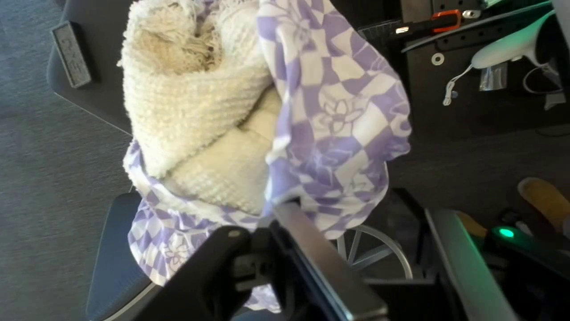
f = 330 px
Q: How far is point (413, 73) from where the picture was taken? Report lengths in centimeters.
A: About 54.9 centimeters.
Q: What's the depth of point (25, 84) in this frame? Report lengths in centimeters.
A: Roughly 161.8 centimeters from the viewpoint.
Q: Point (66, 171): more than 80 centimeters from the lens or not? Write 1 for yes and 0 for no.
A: 1
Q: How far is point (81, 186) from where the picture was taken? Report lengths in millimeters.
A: That's 1683 millimeters.
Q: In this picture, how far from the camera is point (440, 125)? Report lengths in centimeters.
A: Around 56.5 centimeters.
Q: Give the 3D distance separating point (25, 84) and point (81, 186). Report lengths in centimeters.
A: It's about 56.3 centimeters.
